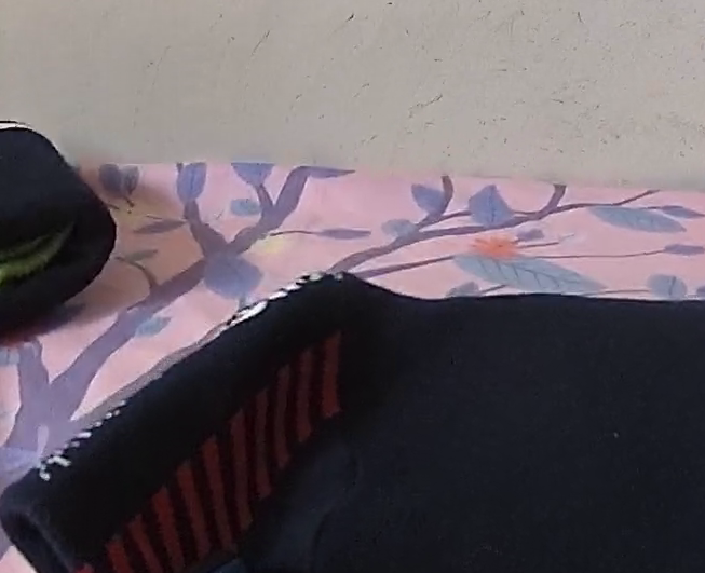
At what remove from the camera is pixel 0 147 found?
408 mm

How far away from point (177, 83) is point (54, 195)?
6.58 inches

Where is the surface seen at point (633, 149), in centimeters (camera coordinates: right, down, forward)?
(16.9, -8.7, 46.9)

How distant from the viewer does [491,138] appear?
0.478 metres

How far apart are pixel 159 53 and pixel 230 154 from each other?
79mm

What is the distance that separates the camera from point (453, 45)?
456mm

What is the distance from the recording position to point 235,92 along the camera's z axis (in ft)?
1.577

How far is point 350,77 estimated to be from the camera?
0.470 metres

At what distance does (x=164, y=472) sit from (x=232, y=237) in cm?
29.0

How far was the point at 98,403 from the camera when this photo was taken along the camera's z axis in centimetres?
27.3

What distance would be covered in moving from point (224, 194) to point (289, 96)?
0.071 m

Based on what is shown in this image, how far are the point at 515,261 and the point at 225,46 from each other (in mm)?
225

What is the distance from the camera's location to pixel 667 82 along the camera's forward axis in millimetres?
449

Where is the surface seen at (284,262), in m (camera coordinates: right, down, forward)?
(-0.033, -0.012, 0.384)

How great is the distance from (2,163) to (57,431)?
7.37 inches

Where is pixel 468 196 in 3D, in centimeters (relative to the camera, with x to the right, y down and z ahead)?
(6.5, -5.2, 45.8)

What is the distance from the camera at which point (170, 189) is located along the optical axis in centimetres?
47.9

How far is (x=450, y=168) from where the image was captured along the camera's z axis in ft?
1.602
